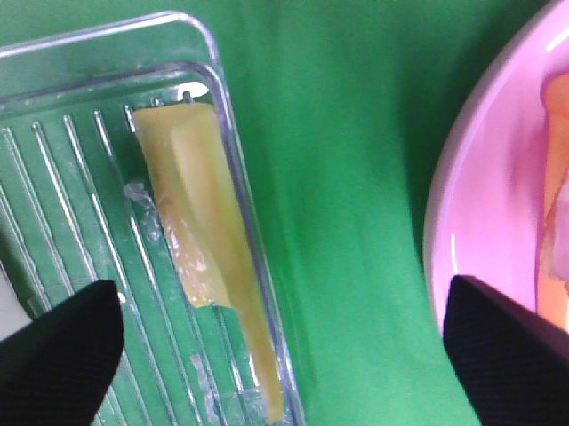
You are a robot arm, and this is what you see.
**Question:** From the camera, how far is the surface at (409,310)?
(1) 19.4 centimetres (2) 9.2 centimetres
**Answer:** 1

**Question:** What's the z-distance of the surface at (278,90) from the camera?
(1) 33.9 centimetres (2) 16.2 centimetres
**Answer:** 2

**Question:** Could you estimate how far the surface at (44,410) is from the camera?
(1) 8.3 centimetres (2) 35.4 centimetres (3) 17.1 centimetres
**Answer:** 1

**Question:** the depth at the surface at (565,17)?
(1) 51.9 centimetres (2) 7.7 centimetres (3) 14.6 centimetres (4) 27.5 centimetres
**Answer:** 3

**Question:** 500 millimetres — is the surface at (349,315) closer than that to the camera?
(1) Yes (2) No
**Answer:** 1

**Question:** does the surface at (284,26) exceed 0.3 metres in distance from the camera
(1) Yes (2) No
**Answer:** 2

